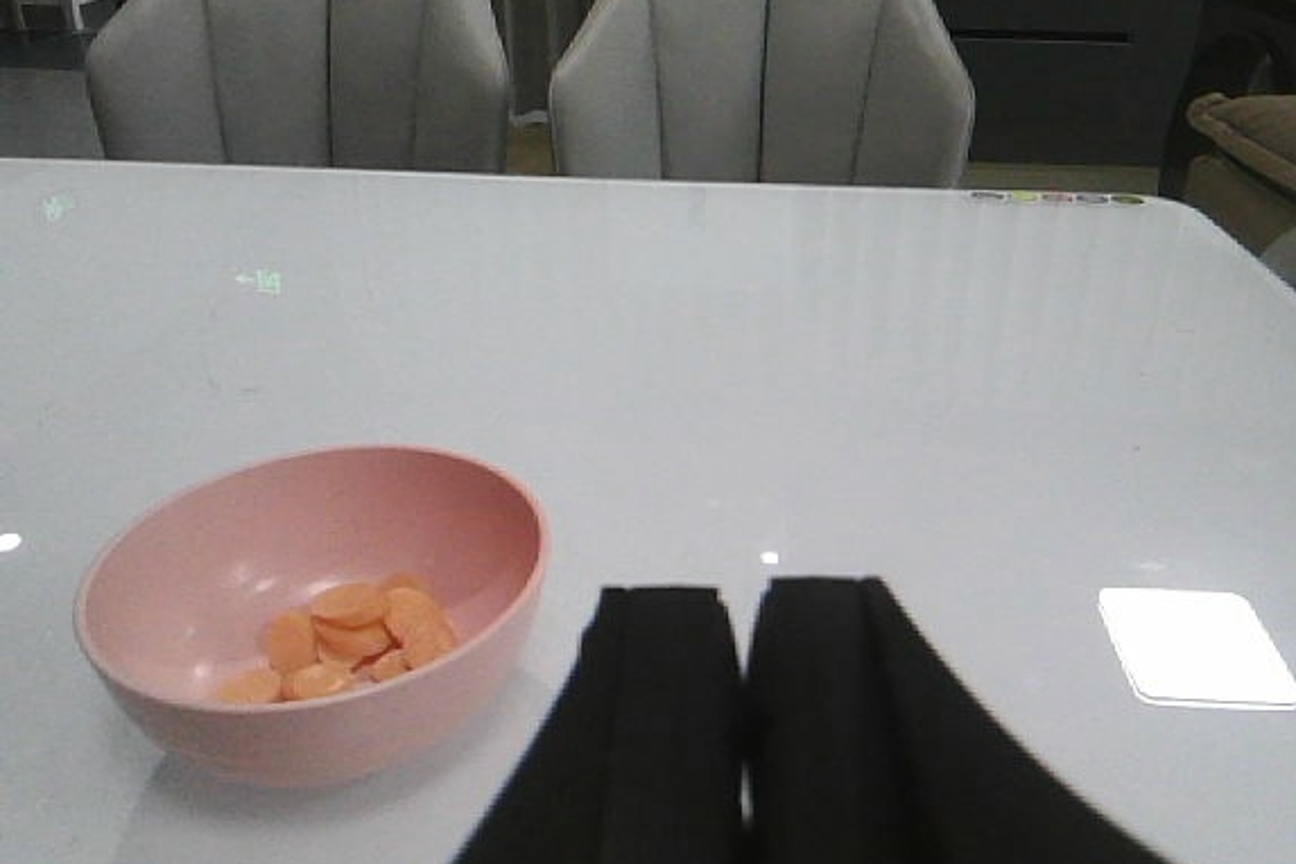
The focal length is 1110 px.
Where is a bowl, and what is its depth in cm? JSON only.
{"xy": [177, 602], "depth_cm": 34.8}
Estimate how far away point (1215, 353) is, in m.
0.636
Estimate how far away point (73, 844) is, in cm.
31.0
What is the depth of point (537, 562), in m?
0.343
